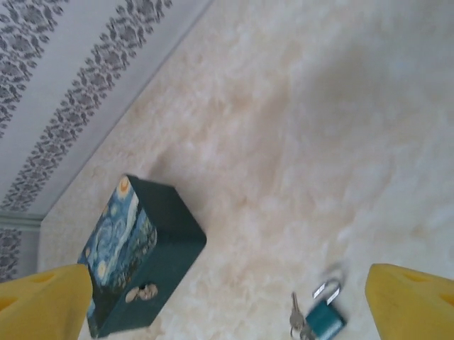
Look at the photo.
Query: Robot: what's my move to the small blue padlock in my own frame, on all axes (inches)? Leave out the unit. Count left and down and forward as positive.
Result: [-3.1, 5.1, 3.1]
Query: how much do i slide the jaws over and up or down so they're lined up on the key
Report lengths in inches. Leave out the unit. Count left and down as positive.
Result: [-2.4, 5.9]
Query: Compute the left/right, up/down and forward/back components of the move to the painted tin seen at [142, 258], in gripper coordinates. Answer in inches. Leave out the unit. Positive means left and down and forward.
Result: [3.6, 5.5, 6.3]
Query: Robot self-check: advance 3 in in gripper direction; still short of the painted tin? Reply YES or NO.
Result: YES.
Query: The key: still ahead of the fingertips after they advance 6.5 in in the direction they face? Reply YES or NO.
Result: NO.
